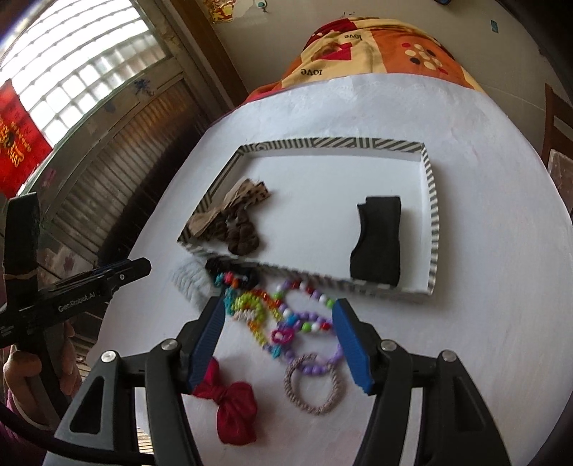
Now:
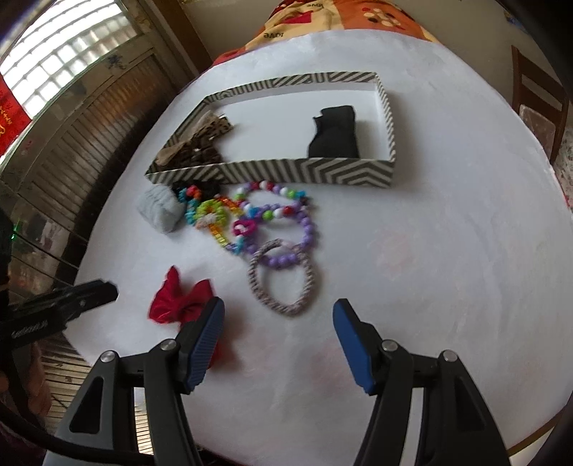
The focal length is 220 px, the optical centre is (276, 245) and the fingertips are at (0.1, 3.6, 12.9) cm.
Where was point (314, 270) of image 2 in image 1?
[341, 380]
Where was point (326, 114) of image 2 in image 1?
[371, 203]
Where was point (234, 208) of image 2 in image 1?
[272, 308]
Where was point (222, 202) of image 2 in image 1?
[260, 297]
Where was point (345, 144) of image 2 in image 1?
[388, 263]
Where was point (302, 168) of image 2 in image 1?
[344, 285]
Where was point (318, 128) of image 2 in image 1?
[363, 226]
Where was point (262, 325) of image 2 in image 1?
[291, 417]
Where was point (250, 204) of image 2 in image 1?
[289, 310]
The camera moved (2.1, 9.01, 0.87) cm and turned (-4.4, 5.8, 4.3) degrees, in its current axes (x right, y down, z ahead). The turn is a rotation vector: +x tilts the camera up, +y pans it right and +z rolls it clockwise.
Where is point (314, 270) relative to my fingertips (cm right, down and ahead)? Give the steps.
Match in image 1: (341, 380)
Lens distortion: too large to triangulate
Depth ≈ 18.0 cm
Right of the camera = (x − centre x) × depth ÷ focal length = (314 − 276) × 18.0 ÷ 220 = 3.1 cm
Down from the camera = (y − centre y) × depth ÷ focal length = (270 − 245) × 18.0 ÷ 220 = 2.0 cm
Offset = (right, down, depth) − fingertips = (3.1, 2.0, 18.0) − (0.1, 3.6, 12.9) = (3.0, -1.6, 5.1) cm
Between the fingers? no
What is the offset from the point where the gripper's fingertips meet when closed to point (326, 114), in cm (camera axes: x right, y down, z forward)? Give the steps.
Match in image 1: (371, 203)
Lens distortion: too large to triangulate
Depth ≈ 22.4 cm
Right of the camera ≈ 5.9 cm
Down from the camera ≈ -15.6 cm
Offset = (right, down, depth) − fingertips = (5.9, -15.6, 22.4) − (0.1, 3.6, 12.9) = (5.8, -19.2, 9.5) cm
Between the fingers? no
